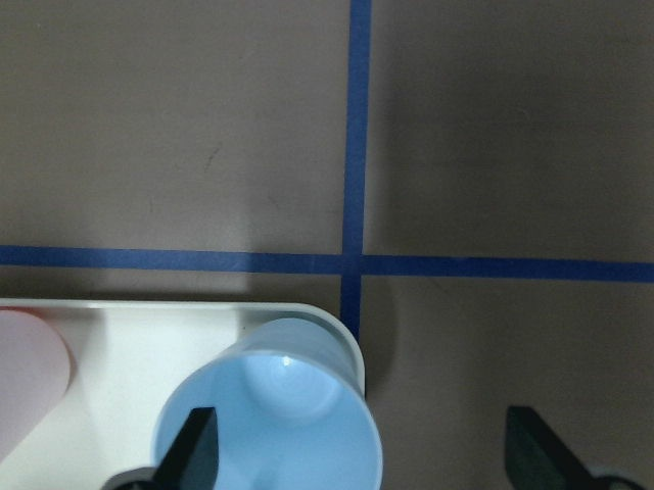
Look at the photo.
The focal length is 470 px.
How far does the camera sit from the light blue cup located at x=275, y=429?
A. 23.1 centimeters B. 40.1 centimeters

A

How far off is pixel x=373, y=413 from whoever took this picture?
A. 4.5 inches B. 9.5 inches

B

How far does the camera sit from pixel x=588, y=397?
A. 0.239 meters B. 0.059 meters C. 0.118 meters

A

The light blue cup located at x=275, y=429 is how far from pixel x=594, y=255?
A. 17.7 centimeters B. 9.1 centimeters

A

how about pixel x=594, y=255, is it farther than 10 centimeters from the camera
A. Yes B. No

A

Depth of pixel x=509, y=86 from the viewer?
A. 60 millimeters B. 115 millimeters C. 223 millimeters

C

